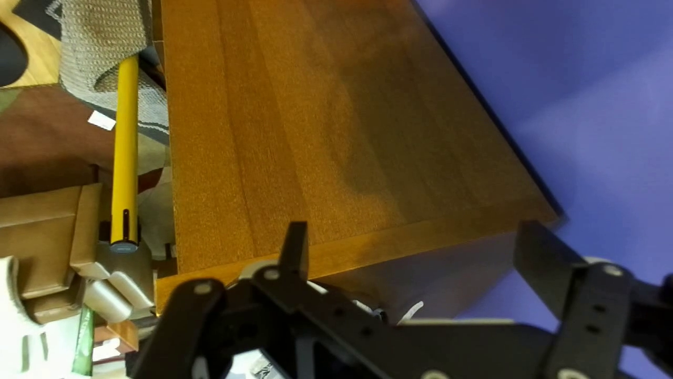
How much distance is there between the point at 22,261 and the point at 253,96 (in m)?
1.818

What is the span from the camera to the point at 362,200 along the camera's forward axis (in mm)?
398

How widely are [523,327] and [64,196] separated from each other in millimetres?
2311

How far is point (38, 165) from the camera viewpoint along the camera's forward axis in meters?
2.027

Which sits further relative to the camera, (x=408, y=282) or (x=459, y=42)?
(x=459, y=42)

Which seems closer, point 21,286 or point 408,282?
point 408,282

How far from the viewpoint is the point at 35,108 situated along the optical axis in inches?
69.99

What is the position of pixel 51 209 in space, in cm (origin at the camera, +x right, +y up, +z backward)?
(-139.5, -8.5, -187.5)

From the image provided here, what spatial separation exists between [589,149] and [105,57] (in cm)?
151.8

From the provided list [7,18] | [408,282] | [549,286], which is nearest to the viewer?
[549,286]

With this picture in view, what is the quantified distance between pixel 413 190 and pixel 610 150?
0.185m

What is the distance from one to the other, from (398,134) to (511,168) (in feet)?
0.449

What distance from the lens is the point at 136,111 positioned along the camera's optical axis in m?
1.345

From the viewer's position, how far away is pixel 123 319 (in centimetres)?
226.6

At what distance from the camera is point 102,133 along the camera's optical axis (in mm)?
1992

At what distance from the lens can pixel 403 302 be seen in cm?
48.8

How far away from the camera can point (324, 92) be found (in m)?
0.488

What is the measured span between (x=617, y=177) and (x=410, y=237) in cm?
19.8

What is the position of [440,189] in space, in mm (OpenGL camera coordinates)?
(110, 2, -418)

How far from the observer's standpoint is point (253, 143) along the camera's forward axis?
0.426 m

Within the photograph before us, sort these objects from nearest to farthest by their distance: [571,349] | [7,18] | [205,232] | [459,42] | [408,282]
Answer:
[571,349], [205,232], [408,282], [459,42], [7,18]

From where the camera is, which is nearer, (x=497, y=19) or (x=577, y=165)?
(x=577, y=165)

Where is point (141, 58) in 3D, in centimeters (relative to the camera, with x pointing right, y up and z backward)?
(-78.7, 53.0, -153.9)
